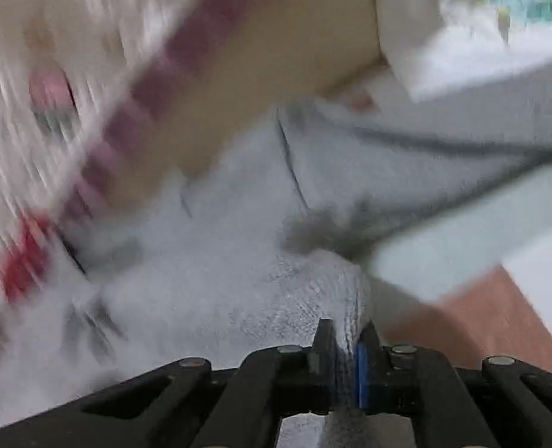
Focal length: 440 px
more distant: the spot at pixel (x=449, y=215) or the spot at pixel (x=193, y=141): spot at pixel (x=193, y=141)
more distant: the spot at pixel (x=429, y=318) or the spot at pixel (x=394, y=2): spot at pixel (x=394, y=2)
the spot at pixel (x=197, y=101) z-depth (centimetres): 45.4
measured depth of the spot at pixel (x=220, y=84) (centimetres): 44.6
